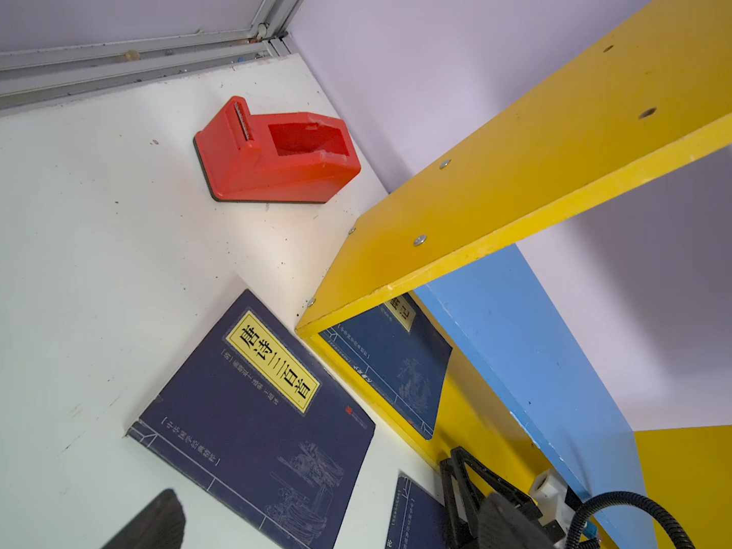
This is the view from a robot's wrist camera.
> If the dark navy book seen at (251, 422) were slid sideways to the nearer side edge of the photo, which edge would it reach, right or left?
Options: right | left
left
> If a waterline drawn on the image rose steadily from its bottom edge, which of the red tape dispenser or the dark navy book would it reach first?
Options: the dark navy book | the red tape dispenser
the dark navy book
